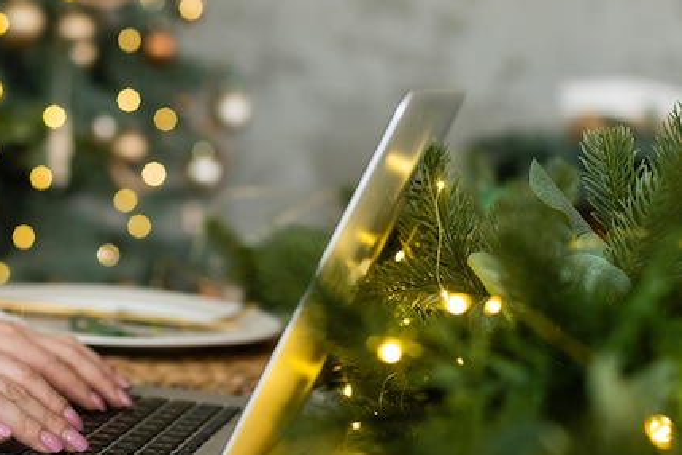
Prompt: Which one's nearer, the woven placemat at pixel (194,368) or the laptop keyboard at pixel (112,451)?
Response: the laptop keyboard

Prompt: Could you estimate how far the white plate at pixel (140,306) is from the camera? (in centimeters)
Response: 133.2 centimeters

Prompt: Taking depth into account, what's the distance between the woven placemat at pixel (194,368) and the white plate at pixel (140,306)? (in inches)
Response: 4.7 inches

